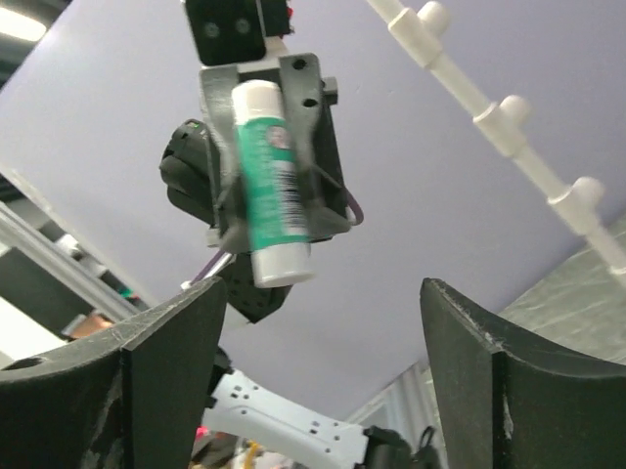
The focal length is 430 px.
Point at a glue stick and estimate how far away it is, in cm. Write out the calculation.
Location: (279, 234)
Opposite edges: (259, 80), (284, 286)
Size in pixels = √((284 − 259)² + (286 − 80)²) = 208 px
True size ≈ 7.7 cm
Distance from the camera = focal length × true size / size in pixels = 430 × 7.7 / 208 = 15.9 cm
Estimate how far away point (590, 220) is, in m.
0.537
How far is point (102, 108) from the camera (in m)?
0.731
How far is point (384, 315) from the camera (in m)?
0.790
